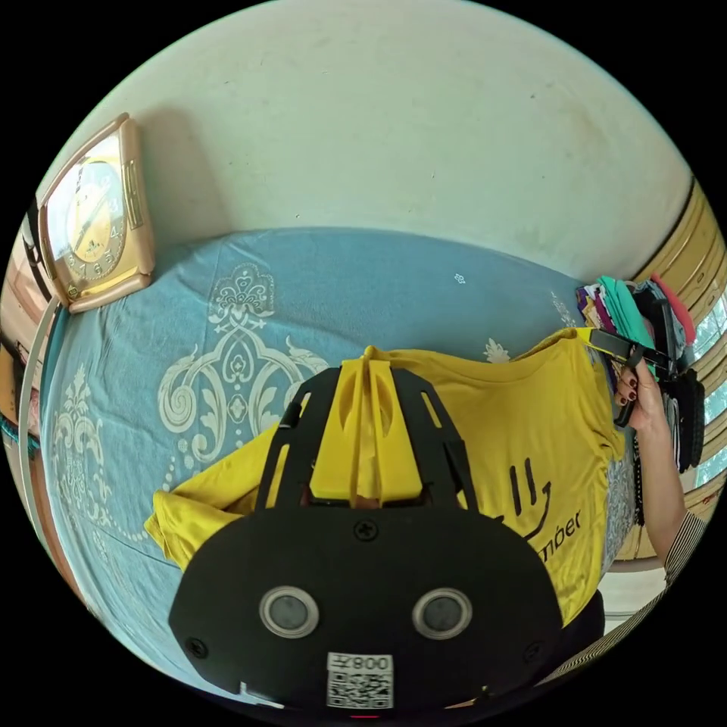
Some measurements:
Checking: how far is the spot at column 182, row 385 from my camera right now? A rough figure will do. Answer: Close to 220 mm.
which one is more distant the spot at column 391, row 269 or the spot at column 307, row 350 Answer: The spot at column 391, row 269 is further.
Please report the distance between the lens and the spot at column 510, row 507. A rough figure will do. Answer: It's 221 mm away.
Give the depth of the spot at column 528, row 223 relative to the camera. A rough figure will do. Answer: Roughly 401 mm.
how far away is the spot at column 327, row 322 from the camera in this shot
A rough figure will do. Answer: That's 292 mm.
Depth reading at the spot at column 192, row 259? A rough figure will do. Answer: I'd estimate 301 mm.
